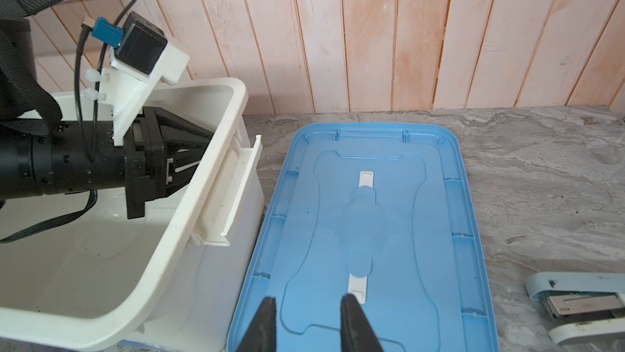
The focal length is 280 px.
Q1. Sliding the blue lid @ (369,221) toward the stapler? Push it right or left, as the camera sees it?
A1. right

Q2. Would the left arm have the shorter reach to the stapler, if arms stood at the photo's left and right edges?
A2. no

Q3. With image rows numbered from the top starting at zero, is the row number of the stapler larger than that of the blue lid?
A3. yes

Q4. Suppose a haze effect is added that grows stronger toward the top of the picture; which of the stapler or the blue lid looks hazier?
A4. the blue lid

